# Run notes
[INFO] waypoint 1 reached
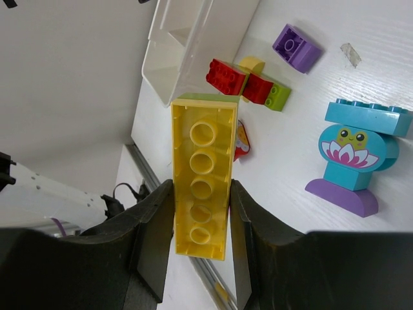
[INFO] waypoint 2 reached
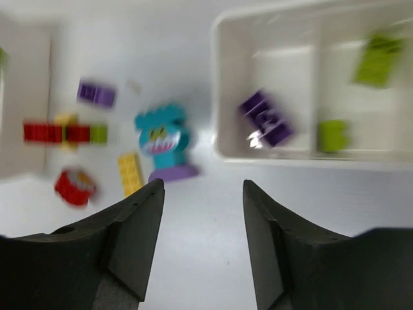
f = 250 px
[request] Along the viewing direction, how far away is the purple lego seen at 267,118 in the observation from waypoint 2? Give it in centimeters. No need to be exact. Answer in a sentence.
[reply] Relative to the camera, the purple lego seen at 267,118 in the observation from waypoint 2 sits at a depth of 28 centimeters.
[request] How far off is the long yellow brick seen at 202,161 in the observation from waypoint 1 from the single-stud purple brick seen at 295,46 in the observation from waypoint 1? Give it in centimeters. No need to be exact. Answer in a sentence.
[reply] Going straight from the single-stud purple brick seen at 295,46 in the observation from waypoint 1 to the long yellow brick seen at 202,161 in the observation from waypoint 1 covers 24 centimeters.
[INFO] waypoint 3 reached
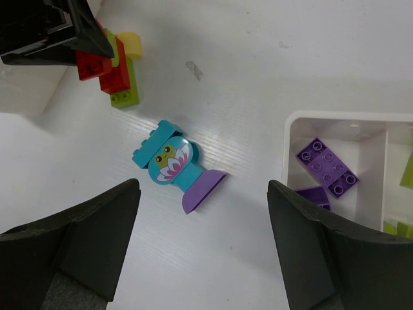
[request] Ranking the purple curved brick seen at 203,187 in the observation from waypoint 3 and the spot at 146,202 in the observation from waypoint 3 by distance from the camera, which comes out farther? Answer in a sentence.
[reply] Of the purple curved brick seen at 203,187 in the observation from waypoint 3 and the spot at 146,202 in the observation from waypoint 3, the one farther from the camera is the spot at 146,202 in the observation from waypoint 3.
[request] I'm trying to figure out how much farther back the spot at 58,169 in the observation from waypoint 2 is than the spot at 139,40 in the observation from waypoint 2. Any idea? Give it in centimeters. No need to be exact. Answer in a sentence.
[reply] The depth offset of the spot at 58,169 in the observation from waypoint 2 relative to the spot at 139,40 in the observation from waypoint 2 is 7 centimeters.
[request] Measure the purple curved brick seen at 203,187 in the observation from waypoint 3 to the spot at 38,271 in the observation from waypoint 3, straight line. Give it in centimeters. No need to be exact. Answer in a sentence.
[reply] The actual distance between the purple curved brick seen at 203,187 in the observation from waypoint 3 and the spot at 38,271 in the observation from waypoint 3 is close to 22 centimeters.
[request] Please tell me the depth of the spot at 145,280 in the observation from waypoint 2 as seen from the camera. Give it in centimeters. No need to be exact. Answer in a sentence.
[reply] Looking through the camera, the spot at 145,280 in the observation from waypoint 2 is about 11 centimeters away.
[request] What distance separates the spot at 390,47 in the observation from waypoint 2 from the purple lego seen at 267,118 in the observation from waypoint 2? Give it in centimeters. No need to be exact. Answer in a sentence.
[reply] In the real scene, the spot at 390,47 in the observation from waypoint 2 and the purple lego seen at 267,118 in the observation from waypoint 2 are separated by 14 centimeters, point to point.
